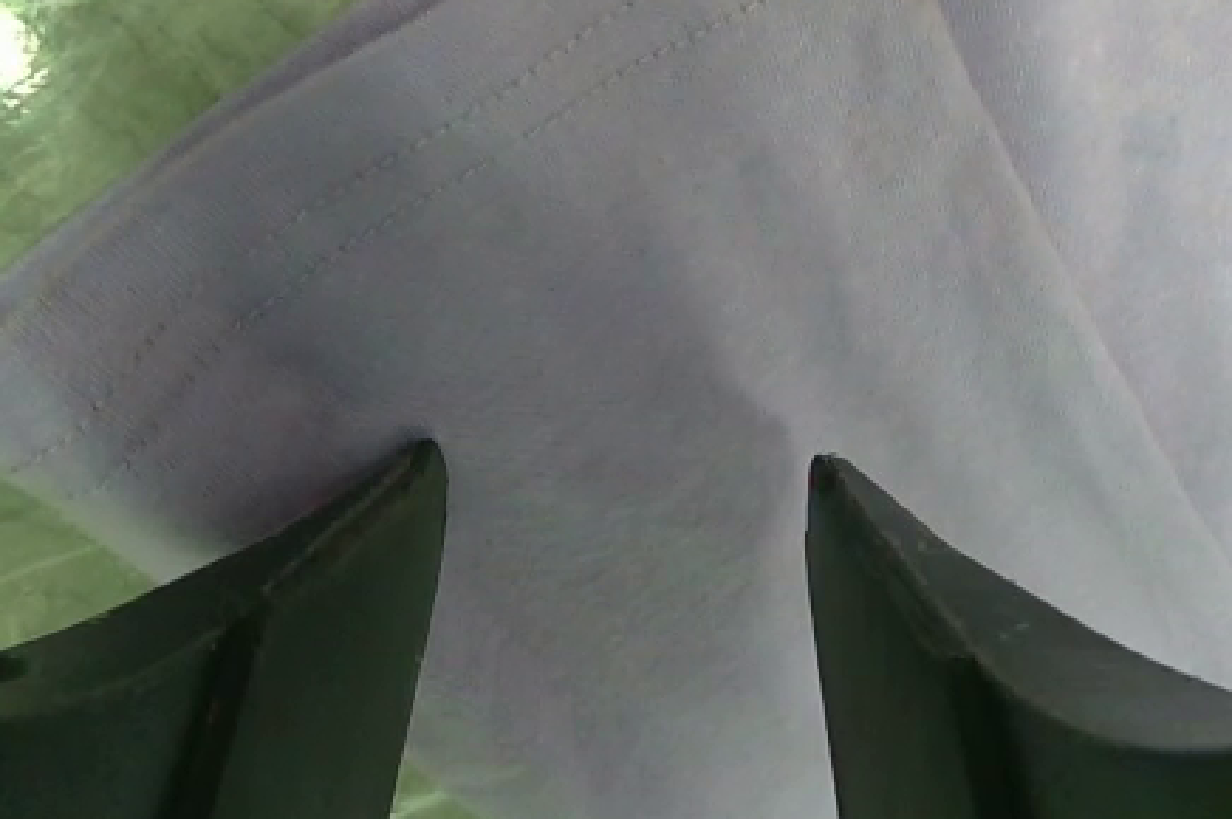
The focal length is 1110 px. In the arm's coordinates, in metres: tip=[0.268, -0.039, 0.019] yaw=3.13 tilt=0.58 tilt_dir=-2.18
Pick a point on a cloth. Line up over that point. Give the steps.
Cloth: at (1021, 94)
Spot straight below the gripper: (598, 442)
Error right in the image ~ 0.063 m
Error up in the image ~ 0.046 m
Image right, in the arm's axes = (cos(yaw), sin(yaw)) = (cos(3.13), sin(3.13)) = (-1.000, 0.012)
Image up, in the arm's axes = (-sin(yaw), cos(yaw)) = (-0.012, -1.000)
Move = error right * image right + error up * image up = 0.063 * (-1.000, 0.012) + 0.046 * (-0.012, -1.000) = (-0.064, -0.045) m
Goal = tip + move = (0.268, -0.039) + (-0.064, -0.045) = (0.204, -0.084) m
Distance to move = sqrt((-0.064)**2 + (-0.045)**2) = 0.078 m
Lined up to begin with (within 0.02 m)? 0.078 >= 0.02, so no
